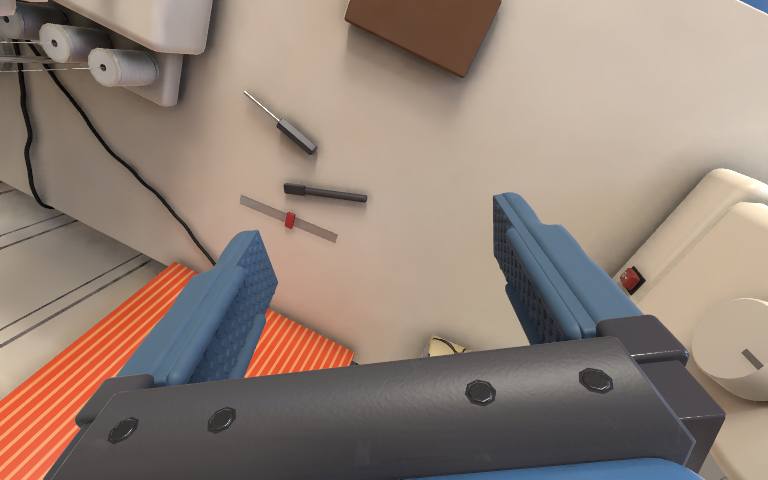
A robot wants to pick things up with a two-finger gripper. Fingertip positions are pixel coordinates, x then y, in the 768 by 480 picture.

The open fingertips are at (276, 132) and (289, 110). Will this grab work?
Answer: Yes

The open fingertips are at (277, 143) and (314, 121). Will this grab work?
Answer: Yes

